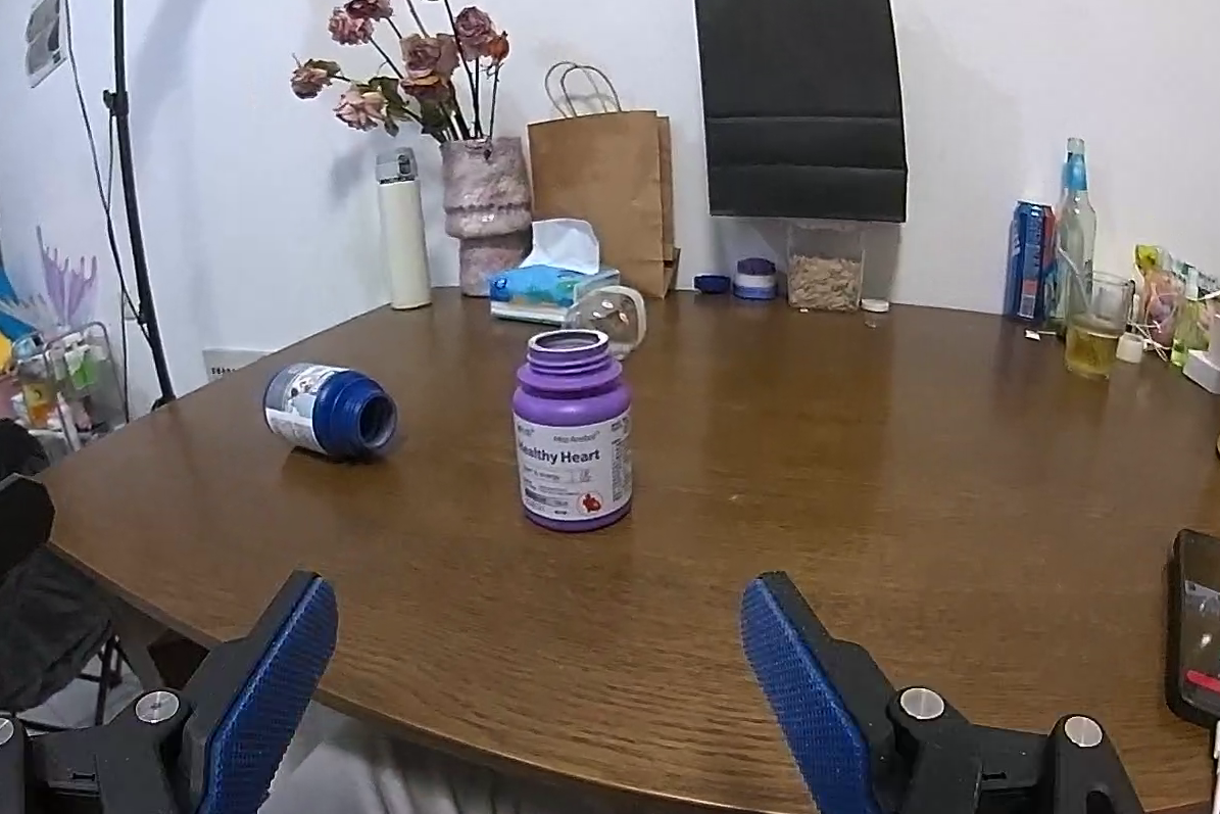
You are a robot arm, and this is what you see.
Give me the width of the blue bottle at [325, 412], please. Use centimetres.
6.4
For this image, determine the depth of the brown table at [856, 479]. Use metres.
0.350
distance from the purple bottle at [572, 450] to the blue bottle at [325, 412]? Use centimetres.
18.8
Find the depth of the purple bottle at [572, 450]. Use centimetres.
31.1
